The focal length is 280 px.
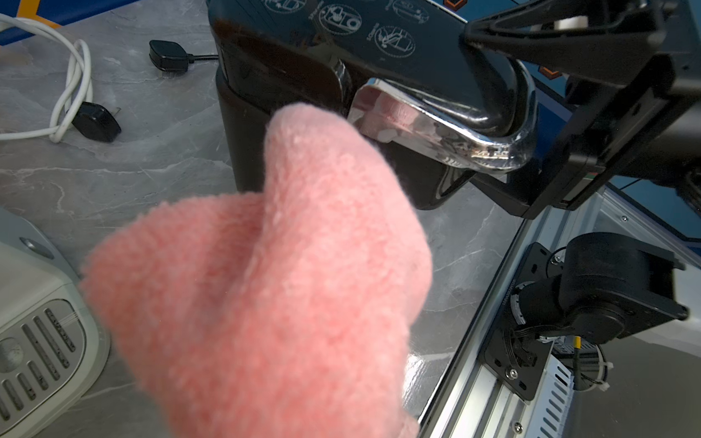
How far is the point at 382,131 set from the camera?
0.530 feet

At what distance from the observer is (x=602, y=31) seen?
0.138 m

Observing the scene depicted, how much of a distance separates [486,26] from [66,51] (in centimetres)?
54.9

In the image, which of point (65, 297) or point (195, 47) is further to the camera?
point (195, 47)

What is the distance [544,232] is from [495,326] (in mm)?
187

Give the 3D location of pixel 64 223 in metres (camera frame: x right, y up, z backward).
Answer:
(-0.315, -0.004, -0.288)

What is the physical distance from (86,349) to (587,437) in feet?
1.747

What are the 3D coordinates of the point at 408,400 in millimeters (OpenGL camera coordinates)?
(62, -185, -305)

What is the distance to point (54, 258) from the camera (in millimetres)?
249

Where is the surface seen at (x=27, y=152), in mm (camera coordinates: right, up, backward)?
(-383, 73, -308)

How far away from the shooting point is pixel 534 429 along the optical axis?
326mm

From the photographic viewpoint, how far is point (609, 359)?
388 millimetres

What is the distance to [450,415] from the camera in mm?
311

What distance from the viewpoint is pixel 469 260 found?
1.315ft

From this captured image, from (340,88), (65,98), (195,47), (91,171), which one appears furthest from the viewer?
(195,47)

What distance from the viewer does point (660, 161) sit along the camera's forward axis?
0.573 ft

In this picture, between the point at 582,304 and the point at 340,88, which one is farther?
the point at 582,304

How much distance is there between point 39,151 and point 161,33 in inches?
9.98

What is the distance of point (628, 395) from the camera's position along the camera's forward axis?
373 millimetres

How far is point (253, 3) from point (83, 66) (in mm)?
344

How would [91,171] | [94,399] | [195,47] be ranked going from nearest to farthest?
[94,399]
[91,171]
[195,47]

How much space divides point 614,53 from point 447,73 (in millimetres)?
71

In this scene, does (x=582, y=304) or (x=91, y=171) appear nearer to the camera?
(x=582, y=304)
